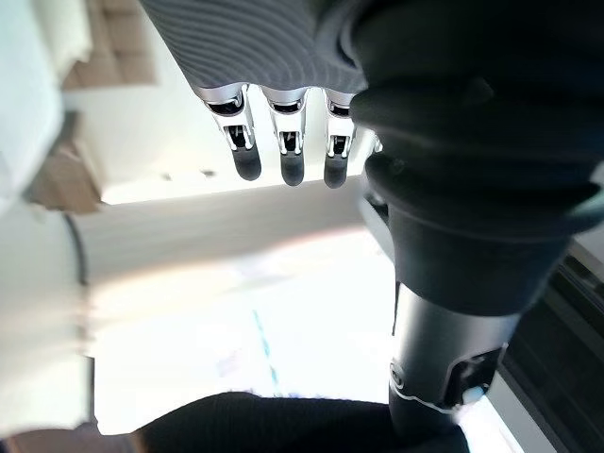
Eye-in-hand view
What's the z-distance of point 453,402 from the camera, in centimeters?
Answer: About 7.6 cm.
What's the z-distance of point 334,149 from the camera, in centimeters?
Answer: About 18.7 cm.
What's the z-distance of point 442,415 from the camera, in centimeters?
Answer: About 7.9 cm.
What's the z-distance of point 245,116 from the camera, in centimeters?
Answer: About 12.5 cm.
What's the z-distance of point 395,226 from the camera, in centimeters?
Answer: About 6.5 cm.
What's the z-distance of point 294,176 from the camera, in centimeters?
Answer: About 17.6 cm.
